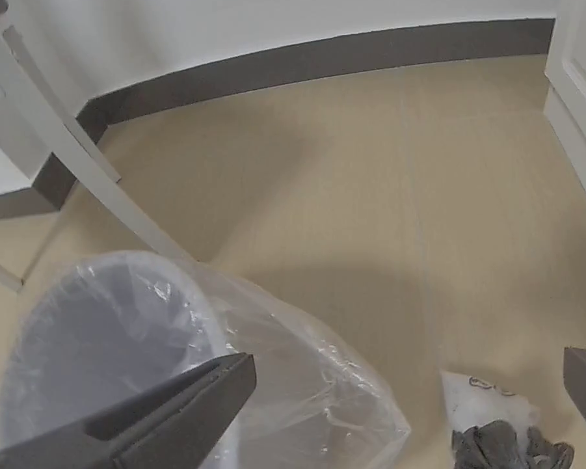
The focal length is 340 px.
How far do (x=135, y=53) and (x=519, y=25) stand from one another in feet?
2.839

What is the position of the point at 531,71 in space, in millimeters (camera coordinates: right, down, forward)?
(480, -341, 528)

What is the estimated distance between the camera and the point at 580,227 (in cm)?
34.8

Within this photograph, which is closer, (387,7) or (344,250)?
(344,250)

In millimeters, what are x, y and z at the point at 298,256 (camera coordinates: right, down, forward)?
(8, 31, 491)

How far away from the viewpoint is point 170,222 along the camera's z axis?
621 mm

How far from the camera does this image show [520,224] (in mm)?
389

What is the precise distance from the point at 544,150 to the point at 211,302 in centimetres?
52.9

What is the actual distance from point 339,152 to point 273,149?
133mm

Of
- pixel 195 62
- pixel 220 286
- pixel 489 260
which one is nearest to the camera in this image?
pixel 220 286

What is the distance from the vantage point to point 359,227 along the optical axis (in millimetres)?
481

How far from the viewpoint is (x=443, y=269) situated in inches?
15.86

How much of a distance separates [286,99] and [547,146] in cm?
53.7

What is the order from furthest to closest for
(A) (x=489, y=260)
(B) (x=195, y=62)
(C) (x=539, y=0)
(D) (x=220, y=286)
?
(B) (x=195, y=62) → (C) (x=539, y=0) → (A) (x=489, y=260) → (D) (x=220, y=286)

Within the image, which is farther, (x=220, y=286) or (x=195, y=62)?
(x=195, y=62)

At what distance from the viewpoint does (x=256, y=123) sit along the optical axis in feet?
2.272

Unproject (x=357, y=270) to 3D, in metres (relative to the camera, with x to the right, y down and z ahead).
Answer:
(0.084, 0.049, 0.448)

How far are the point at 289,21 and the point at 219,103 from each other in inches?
10.21

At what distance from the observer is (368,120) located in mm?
591

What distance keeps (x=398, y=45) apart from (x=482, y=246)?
471 millimetres

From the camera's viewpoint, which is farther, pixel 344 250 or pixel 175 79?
pixel 175 79

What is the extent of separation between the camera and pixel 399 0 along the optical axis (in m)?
0.533

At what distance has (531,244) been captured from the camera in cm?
37.0
